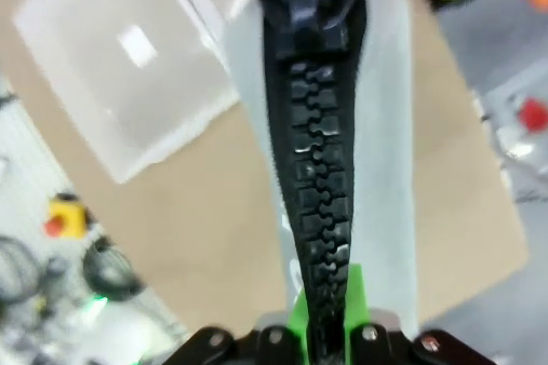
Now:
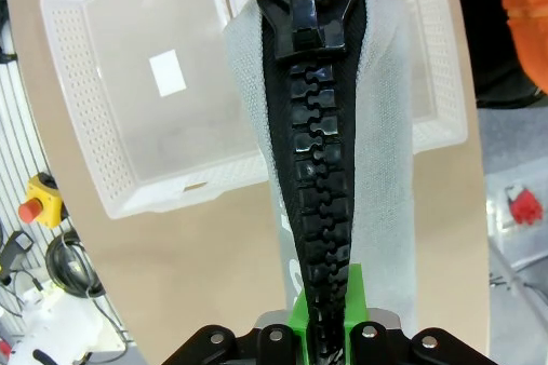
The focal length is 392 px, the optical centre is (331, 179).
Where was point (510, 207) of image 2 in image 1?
[519, 119]
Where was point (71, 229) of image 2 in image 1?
[101, 237]
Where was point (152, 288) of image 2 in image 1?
[179, 255]
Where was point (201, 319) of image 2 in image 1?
[232, 272]
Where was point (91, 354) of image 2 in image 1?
[148, 359]
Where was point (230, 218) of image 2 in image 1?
[228, 158]
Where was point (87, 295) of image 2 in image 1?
[127, 297]
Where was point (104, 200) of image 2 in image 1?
[109, 169]
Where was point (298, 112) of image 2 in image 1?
moved
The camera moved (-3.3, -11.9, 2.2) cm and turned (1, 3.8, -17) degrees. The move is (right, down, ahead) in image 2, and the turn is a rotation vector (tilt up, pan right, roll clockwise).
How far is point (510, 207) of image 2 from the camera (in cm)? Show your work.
In image 1: (519, 119)
Lens distortion: too large to triangulate
Depth by eye ~ 147.3 cm
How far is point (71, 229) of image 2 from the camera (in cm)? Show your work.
In image 1: (101, 237)
Lens distortion: too large to triangulate
Depth by eye ~ 63.7 cm
